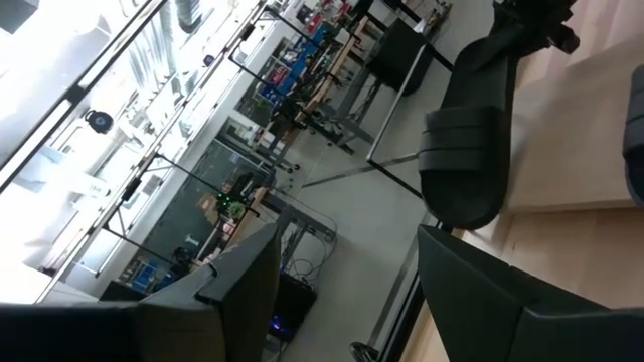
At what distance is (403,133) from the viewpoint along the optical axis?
326.9 cm

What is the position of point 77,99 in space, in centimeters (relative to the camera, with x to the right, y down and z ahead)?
(-171.7, -59.3, 224.9)

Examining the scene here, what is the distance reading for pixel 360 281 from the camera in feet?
8.090

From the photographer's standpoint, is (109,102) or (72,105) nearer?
(72,105)

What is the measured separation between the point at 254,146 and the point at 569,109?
3.905 meters

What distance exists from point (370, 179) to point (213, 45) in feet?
8.237

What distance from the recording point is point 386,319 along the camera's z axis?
1.981 m

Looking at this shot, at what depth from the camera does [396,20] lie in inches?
138.28

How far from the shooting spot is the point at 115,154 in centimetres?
359.1

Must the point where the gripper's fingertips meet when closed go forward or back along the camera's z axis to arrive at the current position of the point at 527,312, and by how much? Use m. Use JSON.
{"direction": "back", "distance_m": 0.055}

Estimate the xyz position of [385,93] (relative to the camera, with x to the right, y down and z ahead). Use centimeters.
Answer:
(75.4, -111.4, 398.7)

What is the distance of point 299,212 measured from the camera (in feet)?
11.018

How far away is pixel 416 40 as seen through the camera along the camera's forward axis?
11.674 feet

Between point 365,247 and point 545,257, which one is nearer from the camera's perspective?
point 545,257

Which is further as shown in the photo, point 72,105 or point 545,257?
point 72,105

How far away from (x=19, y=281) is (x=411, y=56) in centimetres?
433.5

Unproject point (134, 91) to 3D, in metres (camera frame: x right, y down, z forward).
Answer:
(-2.090, -1.025, 3.560)

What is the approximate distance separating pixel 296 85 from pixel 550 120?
359.6 centimetres

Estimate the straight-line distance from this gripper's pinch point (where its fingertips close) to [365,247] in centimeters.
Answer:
264.2

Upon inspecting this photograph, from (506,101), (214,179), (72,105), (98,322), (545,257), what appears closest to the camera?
(98,322)

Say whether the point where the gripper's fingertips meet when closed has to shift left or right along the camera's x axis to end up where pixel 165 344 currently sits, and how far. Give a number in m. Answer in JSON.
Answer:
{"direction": "left", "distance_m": 0.031}

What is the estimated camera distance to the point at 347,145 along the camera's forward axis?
13.244ft

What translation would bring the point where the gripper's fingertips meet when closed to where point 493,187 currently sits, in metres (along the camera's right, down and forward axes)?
(0.183, -0.015, 0.261)

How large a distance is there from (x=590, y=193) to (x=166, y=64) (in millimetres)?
4282

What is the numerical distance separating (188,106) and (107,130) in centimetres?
90.7

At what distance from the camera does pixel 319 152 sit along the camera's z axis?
4.382 meters

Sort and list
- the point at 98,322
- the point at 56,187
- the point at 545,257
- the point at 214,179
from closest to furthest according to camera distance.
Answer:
1. the point at 98,322
2. the point at 545,257
3. the point at 56,187
4. the point at 214,179
